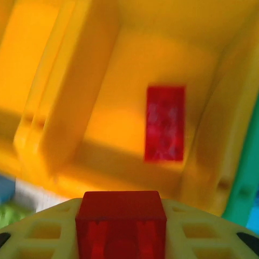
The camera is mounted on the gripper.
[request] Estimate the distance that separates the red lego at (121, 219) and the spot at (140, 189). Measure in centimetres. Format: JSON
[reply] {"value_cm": 12.3}
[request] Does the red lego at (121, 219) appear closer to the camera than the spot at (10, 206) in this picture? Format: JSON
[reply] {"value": true}
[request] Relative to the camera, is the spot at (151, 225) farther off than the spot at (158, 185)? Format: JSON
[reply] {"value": false}
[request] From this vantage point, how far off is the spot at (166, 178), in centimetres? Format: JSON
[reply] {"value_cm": 19.2}
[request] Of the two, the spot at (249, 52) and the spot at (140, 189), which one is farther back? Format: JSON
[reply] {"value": "spot at (140, 189)"}
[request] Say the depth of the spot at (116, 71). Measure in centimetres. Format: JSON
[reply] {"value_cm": 20.4}
